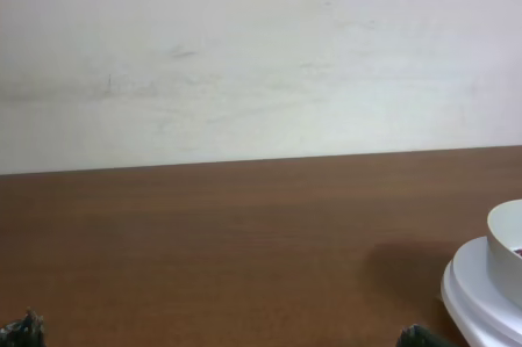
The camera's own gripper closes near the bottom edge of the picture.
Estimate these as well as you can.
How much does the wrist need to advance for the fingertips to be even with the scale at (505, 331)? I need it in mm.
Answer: 129
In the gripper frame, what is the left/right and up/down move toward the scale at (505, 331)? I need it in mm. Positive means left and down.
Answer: -198, 121
